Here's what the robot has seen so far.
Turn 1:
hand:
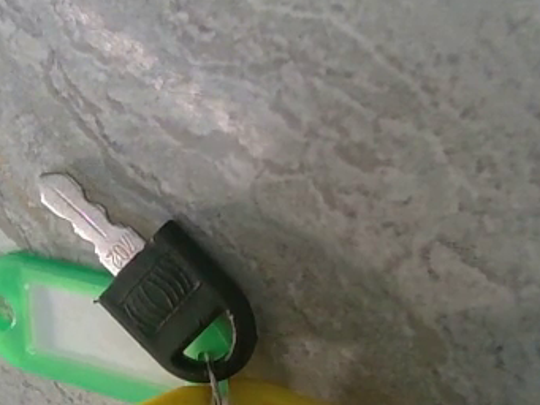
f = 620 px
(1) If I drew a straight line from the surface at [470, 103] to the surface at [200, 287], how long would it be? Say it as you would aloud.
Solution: Four centimetres.
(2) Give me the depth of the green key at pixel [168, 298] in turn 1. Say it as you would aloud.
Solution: Nine centimetres.
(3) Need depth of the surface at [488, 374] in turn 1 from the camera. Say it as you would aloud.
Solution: Eight centimetres.
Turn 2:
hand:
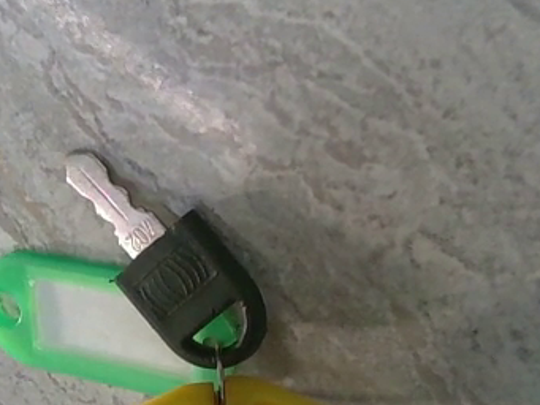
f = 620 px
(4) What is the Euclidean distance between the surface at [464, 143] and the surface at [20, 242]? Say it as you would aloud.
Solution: Seven centimetres.
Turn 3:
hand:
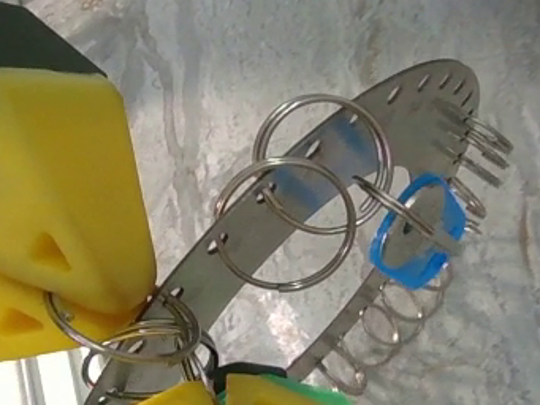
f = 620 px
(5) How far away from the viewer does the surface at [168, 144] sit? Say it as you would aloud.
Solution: Thirty-one centimetres.
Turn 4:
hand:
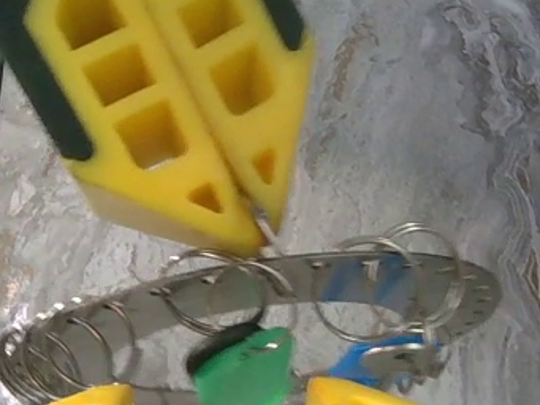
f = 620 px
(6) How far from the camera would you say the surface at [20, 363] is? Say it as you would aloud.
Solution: Twelve centimetres.
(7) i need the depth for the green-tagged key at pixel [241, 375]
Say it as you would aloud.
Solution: Twelve centimetres.
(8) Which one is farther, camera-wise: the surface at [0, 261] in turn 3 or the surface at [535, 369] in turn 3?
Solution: The surface at [535, 369] in turn 3.
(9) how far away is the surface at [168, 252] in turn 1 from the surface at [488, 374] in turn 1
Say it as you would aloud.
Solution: Five centimetres.
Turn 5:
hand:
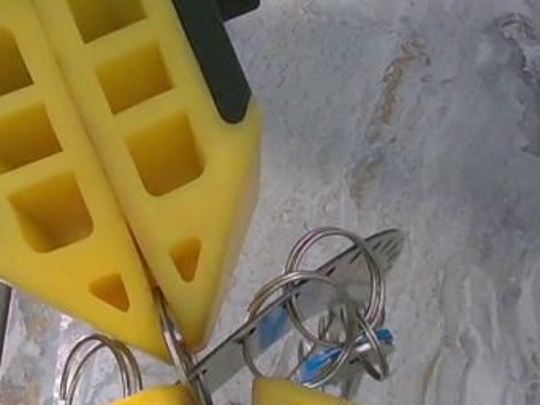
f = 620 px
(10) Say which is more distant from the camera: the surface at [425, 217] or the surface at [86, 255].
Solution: The surface at [425, 217].
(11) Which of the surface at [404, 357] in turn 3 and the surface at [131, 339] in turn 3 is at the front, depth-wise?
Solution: The surface at [131, 339] in turn 3.
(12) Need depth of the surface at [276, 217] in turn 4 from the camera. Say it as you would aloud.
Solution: Eleven centimetres.
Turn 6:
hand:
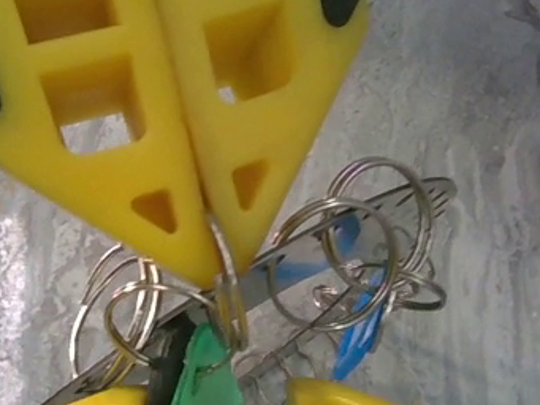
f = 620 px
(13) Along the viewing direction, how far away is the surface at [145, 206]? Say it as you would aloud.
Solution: Eight centimetres.
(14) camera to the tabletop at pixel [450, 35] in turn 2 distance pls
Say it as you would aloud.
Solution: Seven centimetres.
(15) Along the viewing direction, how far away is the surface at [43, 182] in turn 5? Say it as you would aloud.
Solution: Nine centimetres.
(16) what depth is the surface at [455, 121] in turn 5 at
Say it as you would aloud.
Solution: Thirty-three centimetres.
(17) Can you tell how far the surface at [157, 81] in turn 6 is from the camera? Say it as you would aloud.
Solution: Seven centimetres.
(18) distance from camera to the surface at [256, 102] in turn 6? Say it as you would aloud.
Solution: Seven centimetres.
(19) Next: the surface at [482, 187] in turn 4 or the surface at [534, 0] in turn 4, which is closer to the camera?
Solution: The surface at [482, 187] in turn 4.
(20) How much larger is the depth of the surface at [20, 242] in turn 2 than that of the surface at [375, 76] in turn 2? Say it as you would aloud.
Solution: Three centimetres.
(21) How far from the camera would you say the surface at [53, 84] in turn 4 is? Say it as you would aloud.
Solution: Ten centimetres.
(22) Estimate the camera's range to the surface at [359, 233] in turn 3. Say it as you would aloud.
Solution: Twenty-four centimetres.
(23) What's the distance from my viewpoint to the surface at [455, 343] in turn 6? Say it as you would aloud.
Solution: Twenty-three centimetres.
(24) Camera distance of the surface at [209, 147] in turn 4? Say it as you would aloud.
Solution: Eleven centimetres.
